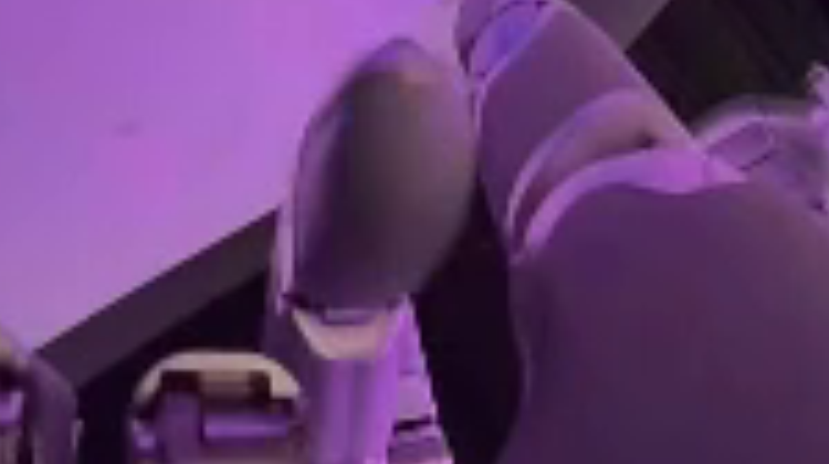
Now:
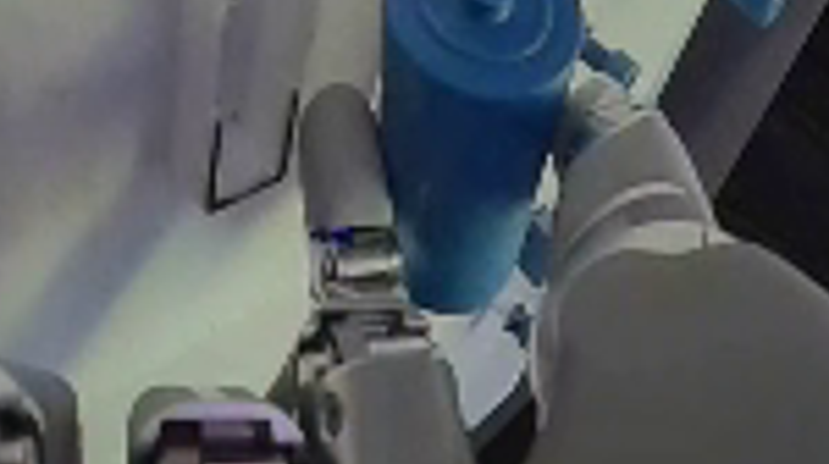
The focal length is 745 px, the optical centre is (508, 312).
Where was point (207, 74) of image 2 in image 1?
out of view
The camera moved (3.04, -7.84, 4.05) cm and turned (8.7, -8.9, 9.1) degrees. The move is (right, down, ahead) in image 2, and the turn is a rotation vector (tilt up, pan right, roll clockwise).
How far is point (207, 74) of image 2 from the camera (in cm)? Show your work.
Match in image 1: out of view, so can't triangulate
Depth by eye ~ 11.4 cm
